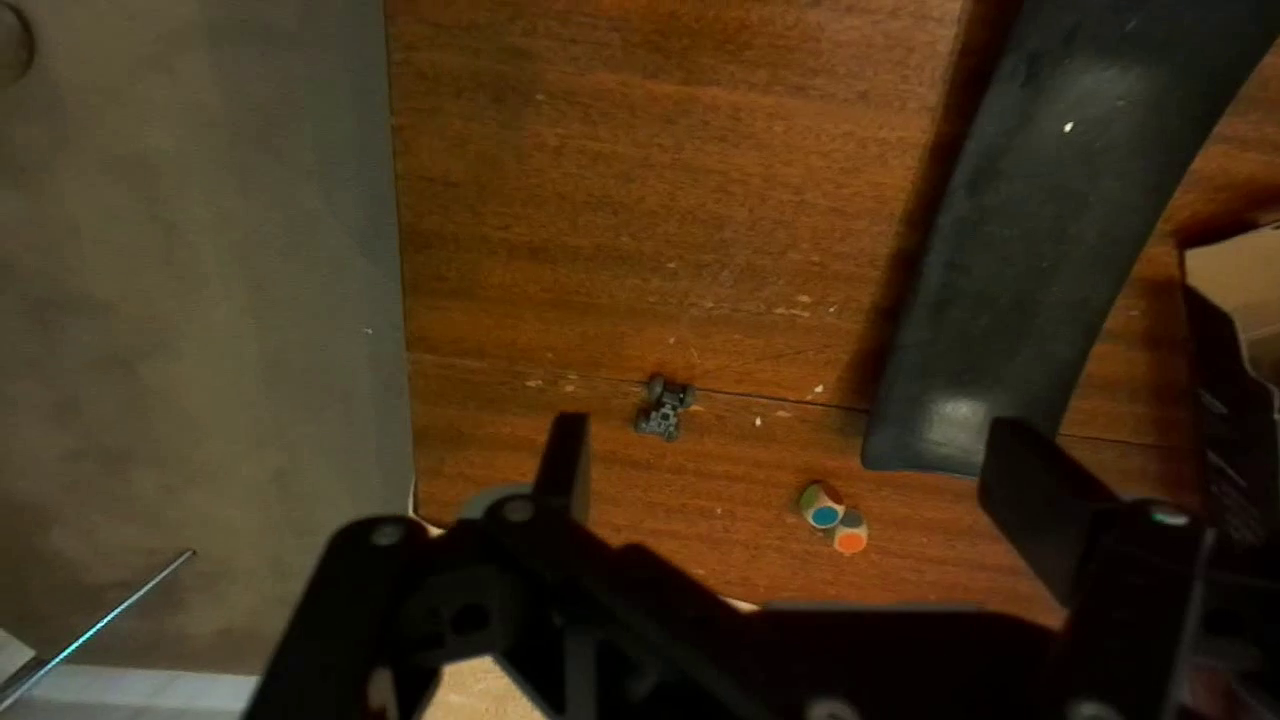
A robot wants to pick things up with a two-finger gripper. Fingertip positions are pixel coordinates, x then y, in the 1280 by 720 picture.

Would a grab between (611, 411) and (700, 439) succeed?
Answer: Yes

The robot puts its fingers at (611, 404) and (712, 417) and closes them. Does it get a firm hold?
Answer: Yes

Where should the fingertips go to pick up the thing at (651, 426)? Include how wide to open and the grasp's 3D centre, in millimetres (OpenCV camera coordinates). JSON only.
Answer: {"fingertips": [[625, 398], [700, 420]], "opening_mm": 45, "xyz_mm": [10, 27, 421]}

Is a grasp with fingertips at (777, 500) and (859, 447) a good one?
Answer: No

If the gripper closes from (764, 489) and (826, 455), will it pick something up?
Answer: No

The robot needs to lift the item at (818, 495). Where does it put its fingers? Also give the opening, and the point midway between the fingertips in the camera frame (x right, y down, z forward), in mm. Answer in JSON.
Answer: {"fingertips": [[804, 527], [864, 492]], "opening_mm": 44, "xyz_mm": [116, 91, 452]}

